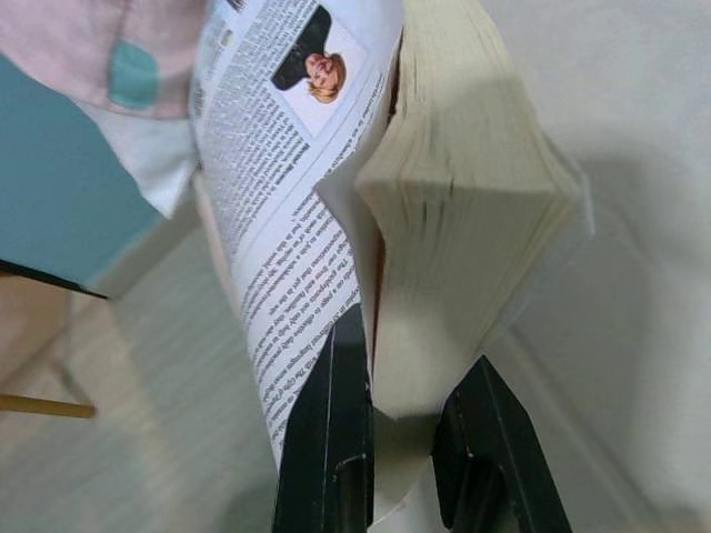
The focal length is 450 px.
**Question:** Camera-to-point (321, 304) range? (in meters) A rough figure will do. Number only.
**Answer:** 0.13

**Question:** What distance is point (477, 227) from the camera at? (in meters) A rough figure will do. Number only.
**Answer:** 0.06

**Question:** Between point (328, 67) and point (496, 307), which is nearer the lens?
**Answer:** point (496, 307)

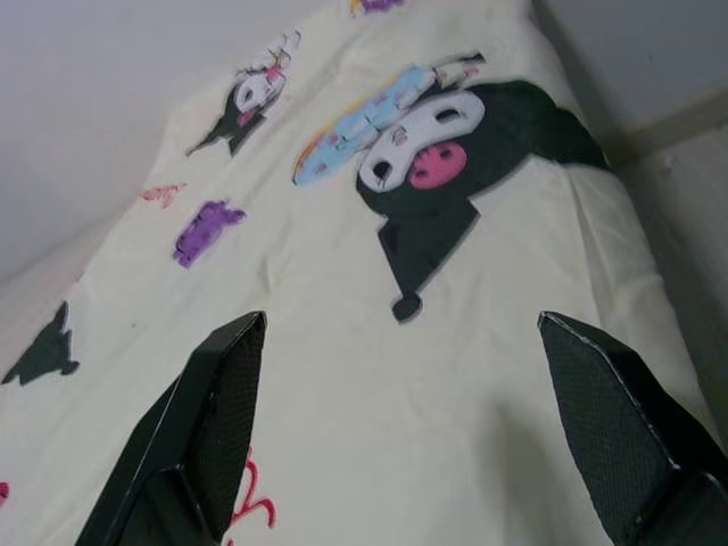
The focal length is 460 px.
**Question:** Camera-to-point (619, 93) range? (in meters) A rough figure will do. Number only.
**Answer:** 0.80

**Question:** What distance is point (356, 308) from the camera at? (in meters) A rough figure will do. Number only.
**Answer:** 0.27

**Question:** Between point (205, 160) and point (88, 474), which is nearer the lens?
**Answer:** point (88, 474)

